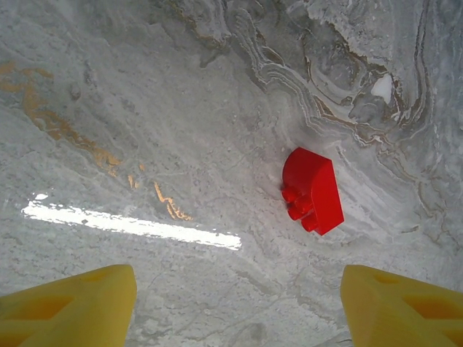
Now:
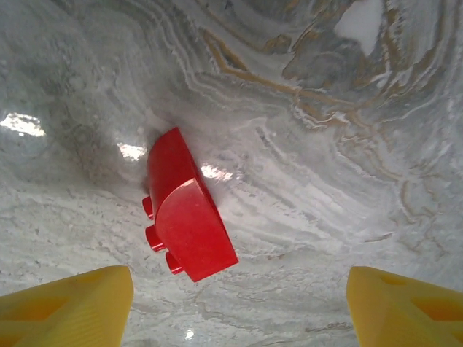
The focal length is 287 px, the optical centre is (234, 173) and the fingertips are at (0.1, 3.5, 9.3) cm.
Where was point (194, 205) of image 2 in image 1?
[328, 177]
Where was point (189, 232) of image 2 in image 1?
[325, 196]
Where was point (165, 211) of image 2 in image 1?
[316, 181]
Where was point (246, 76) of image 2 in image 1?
[332, 118]
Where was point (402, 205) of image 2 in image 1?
[421, 201]
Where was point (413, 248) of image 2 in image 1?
[435, 240]
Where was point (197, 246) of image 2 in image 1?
[327, 206]
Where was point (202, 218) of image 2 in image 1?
[332, 186]
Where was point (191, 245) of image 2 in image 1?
[324, 205]
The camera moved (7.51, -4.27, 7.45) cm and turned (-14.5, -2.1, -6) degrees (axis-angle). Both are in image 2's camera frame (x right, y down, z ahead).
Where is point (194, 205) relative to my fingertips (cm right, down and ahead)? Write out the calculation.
Same point in image 1: (328, 177)
Lens distortion: small
Corrected for the turn = (328, 177) rotated by (14.5, 2.1, 6) degrees = (345, 114)
Shift in x = 345 - 194 = 151 px
Pixels from centre = 345 - 234 = 111 px
Depth = (focal length · move right - pixels from centre · move ahead) / shift = (287 · 7.51 - 111 · 7.45) / 151 = (2155.37 - 826.95) / 151 = 1328.42 / 151 = 8.8 cm
Right of the camera = (x - centre x) · depth / focal length = (194 - 234) · 8.8 / 287 = -1.2 cm
Down from the camera = (y - centre y) · depth / focal length = (205 - 173) · 8.8 / 287 = 1.0 cm
Offset = (right, down, depth) - fingertips = (-1.2, 1.0, 8.8) - (0.1, 3.5, 9.3) = (-1.3, -2.5, -0.5) cm
If I closed now, would that point be between the fingertips? no
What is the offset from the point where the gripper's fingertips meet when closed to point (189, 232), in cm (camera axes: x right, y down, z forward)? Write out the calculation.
Same point in image 1: (325, 196)
Lens distortion: small
Corrected for the turn = (325, 196) rotated by (14.5, 2.1, 6) degrees = (338, 133)
Shift in x = 338 - 189 = 149 px
Pixels from centre = 338 - 234 = 104 px
Depth = (focal length · move right - pixels from centre · move ahead) / shift = (287 · 7.51 - 104 · 7.45) / 149 = (2155.37 - 774.8) / 149 = 1380.57 / 149 = 9.3 cm
Right of the camera = (x - centre x) · depth / focal length = (189 - 234) · 9.3 / 287 = -1.5 cm
Down from the camera = (y - centre y) · depth / focal length = (232 - 173) · 9.3 / 287 = 1.9 cm
Offset = (right, down, depth) - fingertips = (-1.5, 1.9, 9.3) - (0.1, 3.5, 9.3) = (-1.6, -1.6, 0.0) cm
If I closed now, would that point be between the fingertips? maybe
